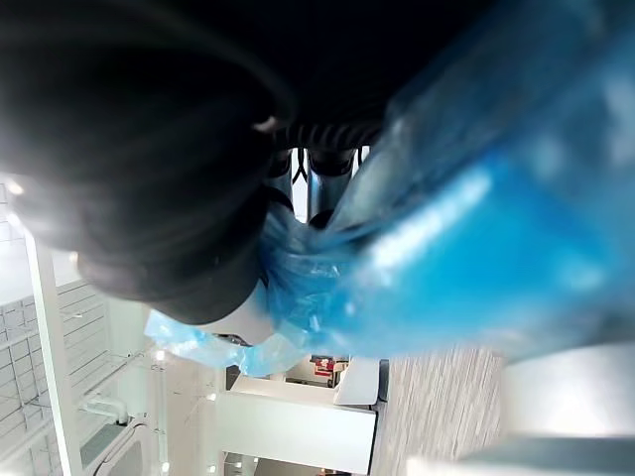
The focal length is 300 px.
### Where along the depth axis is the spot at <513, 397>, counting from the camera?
81 mm

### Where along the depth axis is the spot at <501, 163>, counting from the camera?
62 mm

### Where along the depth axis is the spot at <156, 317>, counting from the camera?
111 mm

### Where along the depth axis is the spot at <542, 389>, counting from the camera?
77 mm

